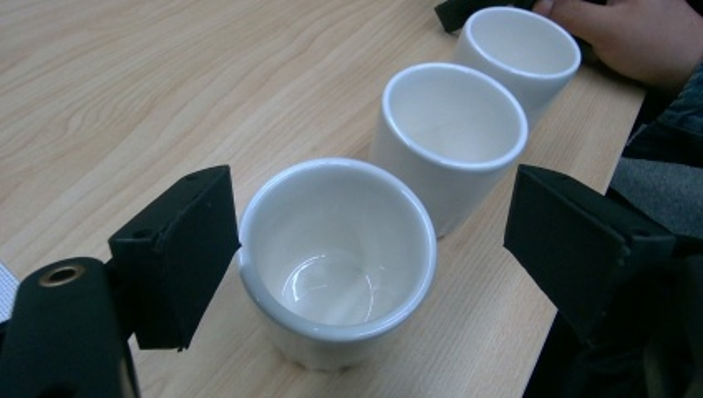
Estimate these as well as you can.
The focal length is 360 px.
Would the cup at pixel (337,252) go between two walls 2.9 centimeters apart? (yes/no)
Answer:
No.
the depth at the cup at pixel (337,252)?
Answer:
About 17.5 centimeters.
